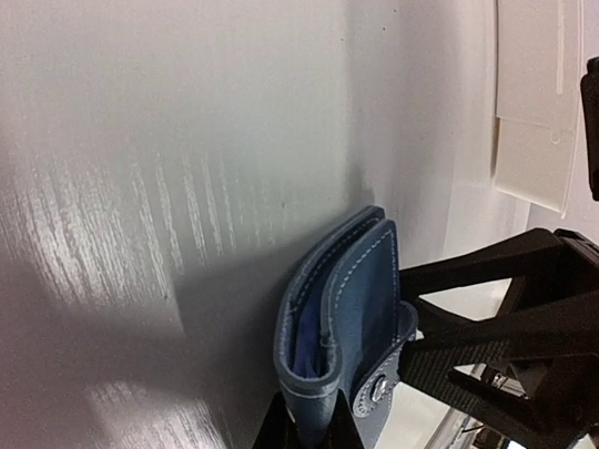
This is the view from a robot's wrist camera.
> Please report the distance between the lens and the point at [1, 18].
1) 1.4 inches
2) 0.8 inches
1) 1.4 inches
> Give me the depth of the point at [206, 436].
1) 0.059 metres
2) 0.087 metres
2) 0.087 metres
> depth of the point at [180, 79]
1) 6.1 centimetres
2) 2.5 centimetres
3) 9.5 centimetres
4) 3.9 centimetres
1) 6.1 centimetres
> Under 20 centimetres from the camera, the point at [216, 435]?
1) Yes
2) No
1) Yes
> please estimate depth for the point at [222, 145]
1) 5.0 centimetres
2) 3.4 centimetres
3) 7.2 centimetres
3) 7.2 centimetres
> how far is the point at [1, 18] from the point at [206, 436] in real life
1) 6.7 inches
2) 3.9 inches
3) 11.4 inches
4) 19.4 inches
2) 3.9 inches
